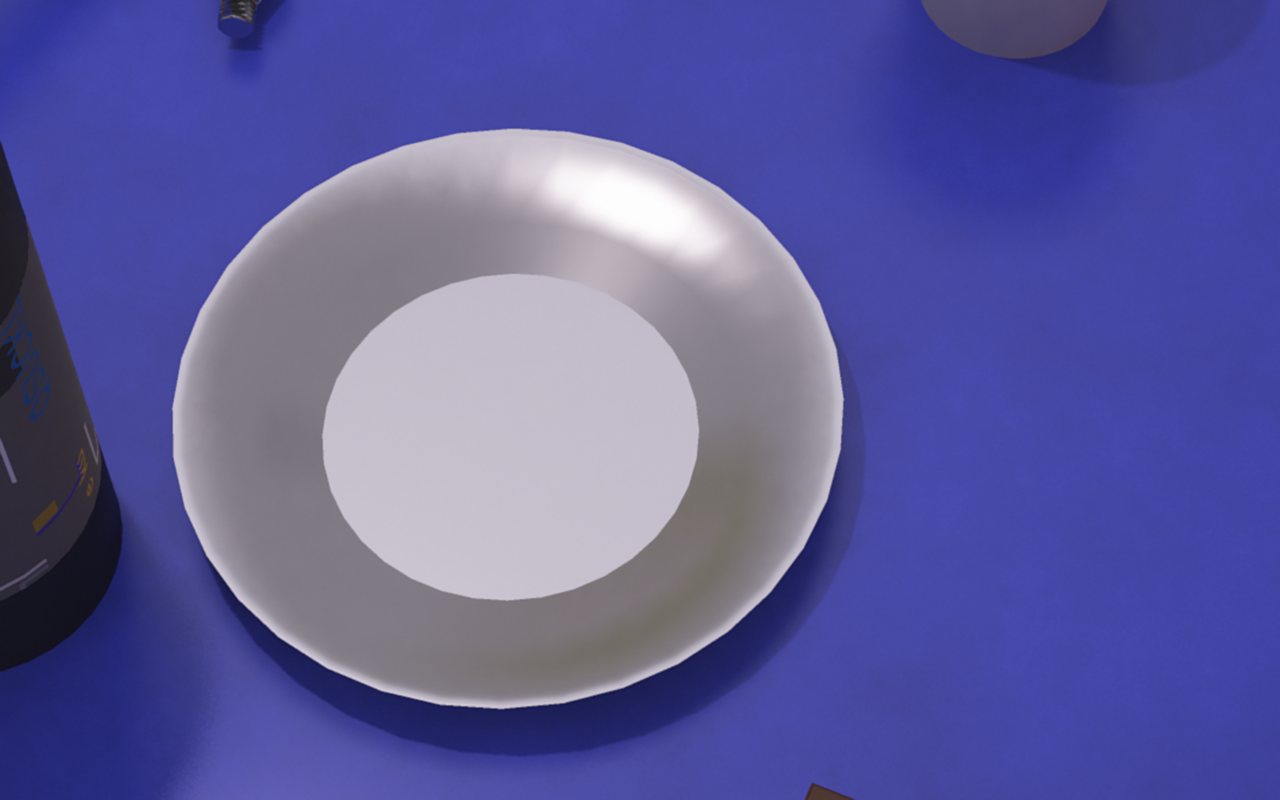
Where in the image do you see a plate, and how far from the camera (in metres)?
(507, 418), 0.981 metres

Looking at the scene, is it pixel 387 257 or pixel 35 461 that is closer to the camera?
pixel 35 461

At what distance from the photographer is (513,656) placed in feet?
3.050

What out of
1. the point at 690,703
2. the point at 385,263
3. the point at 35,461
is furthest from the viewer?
the point at 385,263

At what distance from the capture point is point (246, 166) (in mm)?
1035

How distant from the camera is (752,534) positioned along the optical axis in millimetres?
947

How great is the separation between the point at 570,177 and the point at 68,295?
0.161 m

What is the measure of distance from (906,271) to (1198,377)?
0.314ft

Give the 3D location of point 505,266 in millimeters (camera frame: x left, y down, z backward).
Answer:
(42, -41, -1008)

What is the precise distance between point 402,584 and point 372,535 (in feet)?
0.065

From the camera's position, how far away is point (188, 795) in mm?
924

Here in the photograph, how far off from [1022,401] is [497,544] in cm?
16.6

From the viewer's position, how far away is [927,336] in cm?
99.8

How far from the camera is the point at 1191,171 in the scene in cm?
102.7

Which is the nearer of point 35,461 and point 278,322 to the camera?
point 35,461

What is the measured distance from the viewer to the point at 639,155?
1.008 m

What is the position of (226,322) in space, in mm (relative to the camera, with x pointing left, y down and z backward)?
(125, -23, -983)

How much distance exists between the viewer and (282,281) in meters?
0.993
